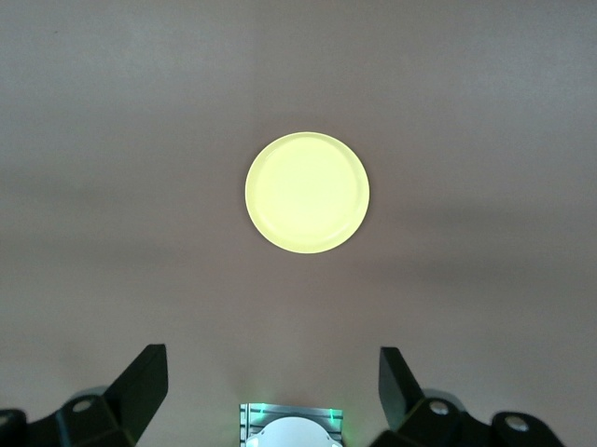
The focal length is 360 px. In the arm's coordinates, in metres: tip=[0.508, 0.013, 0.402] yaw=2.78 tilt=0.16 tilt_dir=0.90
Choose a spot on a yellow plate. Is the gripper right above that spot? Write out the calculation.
Yellow plate: pixel (308, 183)
Going straight down, the gripper lands at: (304, 192)
Gap right in the image ~ 0.006 m
Gap up in the image ~ 0.014 m
Image right, in the arm's axes = (cos(yaw), sin(yaw)) = (cos(2.78), sin(2.78)) = (-0.935, 0.354)
Image up, in the arm's axes = (-sin(yaw), cos(yaw)) = (-0.354, -0.935)
Move = gap right * image right + gap up * image up = 0.006 * (-0.935, 0.354) + 0.014 * (-0.354, -0.935) = (-0.011, -0.011) m
Target = tip + move = (0.508, 0.013) + (-0.011, -0.011) = (0.497, 0.002) m
Distance to move = sqrt((-0.011)**2 + (-0.011)**2) = 0.016 m
Lined up (within 0.02 m)? 0.016 < 0.02, so yes
